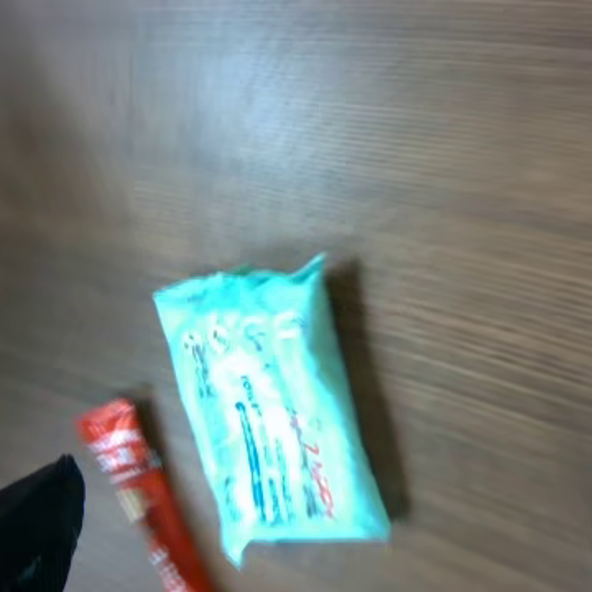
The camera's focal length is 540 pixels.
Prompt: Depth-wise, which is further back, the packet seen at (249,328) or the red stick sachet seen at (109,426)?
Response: The red stick sachet is the more distant one.

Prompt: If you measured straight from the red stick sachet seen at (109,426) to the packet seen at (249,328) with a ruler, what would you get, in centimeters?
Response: approx 11.0 cm

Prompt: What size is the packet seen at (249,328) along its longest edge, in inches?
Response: About 4.3 in.

